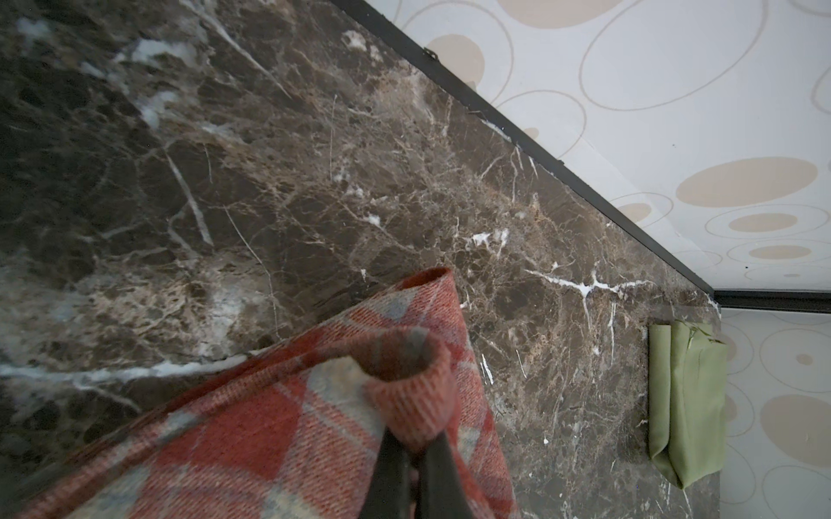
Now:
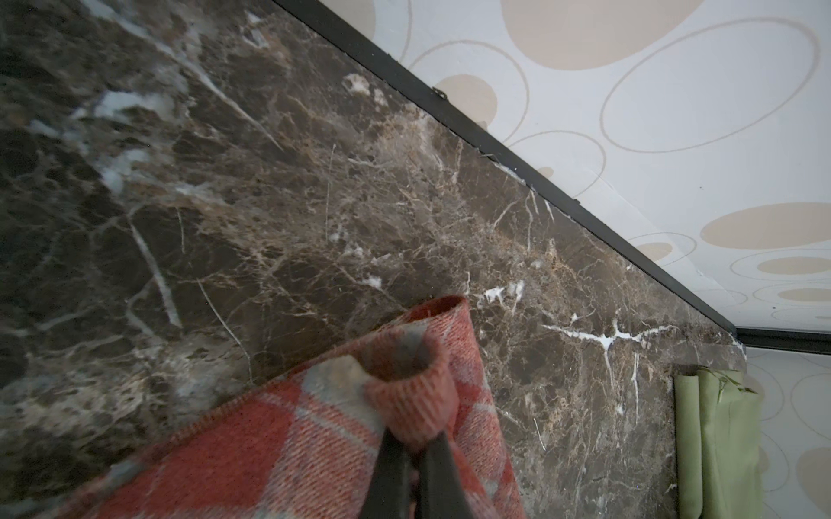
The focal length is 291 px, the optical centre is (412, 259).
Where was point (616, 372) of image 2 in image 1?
[593, 317]
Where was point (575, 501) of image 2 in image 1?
[553, 424]
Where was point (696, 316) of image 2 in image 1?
[673, 274]
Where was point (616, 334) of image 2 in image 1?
[594, 283]
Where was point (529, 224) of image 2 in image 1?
[514, 178]
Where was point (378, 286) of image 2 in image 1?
[377, 224]
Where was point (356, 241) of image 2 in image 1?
[357, 183]
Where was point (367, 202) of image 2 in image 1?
[366, 149]
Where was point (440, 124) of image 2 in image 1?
[431, 81]
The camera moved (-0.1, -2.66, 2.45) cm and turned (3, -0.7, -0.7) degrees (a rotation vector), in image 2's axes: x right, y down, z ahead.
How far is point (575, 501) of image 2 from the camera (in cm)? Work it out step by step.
Match in image 1: (553, 424)
Lens distortion: small, but non-square pixels can throw off triangulation
Depth ≈ 24.5 cm
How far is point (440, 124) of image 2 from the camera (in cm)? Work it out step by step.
Match in image 1: (431, 81)
Lens distortion: small, but non-square pixels can throw off triangulation
Depth ≈ 20.3 cm
